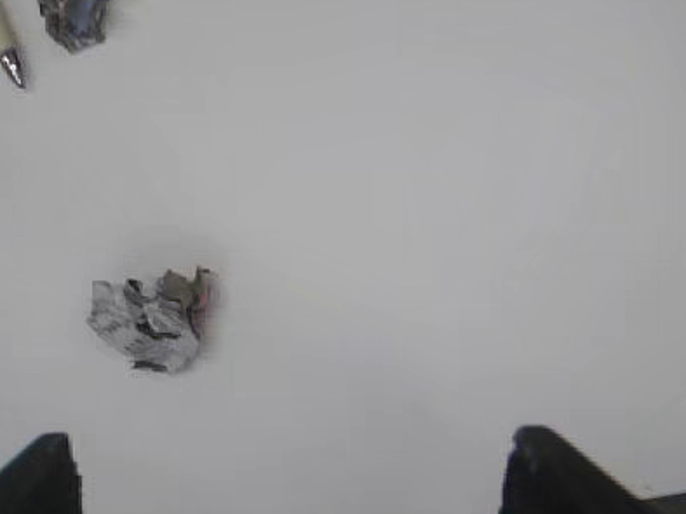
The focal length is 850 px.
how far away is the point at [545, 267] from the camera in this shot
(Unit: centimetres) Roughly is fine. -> 35 cm
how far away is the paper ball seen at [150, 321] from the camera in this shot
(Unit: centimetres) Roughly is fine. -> 33 cm
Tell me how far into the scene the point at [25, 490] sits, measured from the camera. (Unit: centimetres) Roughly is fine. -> 10 cm
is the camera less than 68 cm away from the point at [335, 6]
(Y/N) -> Y
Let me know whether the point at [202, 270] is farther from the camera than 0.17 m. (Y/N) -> Y
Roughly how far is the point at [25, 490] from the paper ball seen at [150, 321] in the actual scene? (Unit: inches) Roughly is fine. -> 9 in
